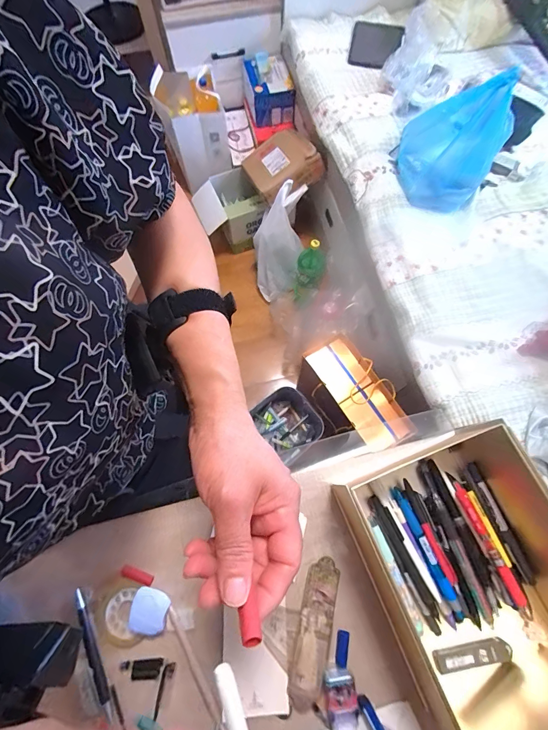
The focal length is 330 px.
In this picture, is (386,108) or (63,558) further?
(386,108)

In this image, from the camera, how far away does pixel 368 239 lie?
0.95m

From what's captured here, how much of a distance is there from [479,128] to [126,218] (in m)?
1.00

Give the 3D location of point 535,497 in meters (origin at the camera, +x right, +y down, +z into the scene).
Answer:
(0.299, 0.152, 0.380)

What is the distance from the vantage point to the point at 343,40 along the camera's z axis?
112.5 centimetres

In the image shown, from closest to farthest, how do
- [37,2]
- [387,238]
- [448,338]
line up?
[37,2] → [448,338] → [387,238]

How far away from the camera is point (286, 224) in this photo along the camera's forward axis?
3.774ft

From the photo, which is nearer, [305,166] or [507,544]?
[507,544]

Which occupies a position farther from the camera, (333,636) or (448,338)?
(448,338)

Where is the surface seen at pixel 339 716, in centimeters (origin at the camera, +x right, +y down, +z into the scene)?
(6.6, 35.7, 33.8)

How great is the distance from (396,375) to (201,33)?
143.1 centimetres

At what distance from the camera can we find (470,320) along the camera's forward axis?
0.82 m

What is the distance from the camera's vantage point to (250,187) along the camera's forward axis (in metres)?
1.31

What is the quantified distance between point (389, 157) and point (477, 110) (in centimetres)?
22.6

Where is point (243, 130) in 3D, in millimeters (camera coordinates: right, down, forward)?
(-127, -981, 1392)

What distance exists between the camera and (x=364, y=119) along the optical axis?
1.02 meters

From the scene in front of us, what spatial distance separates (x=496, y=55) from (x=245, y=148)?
0.89m

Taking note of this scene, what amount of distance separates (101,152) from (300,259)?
102.3 centimetres

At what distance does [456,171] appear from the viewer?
872mm

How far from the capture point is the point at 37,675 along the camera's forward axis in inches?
7.47

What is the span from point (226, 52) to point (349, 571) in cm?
171.9

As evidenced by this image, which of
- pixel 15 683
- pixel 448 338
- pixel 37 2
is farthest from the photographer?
pixel 448 338

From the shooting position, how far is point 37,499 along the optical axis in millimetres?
182
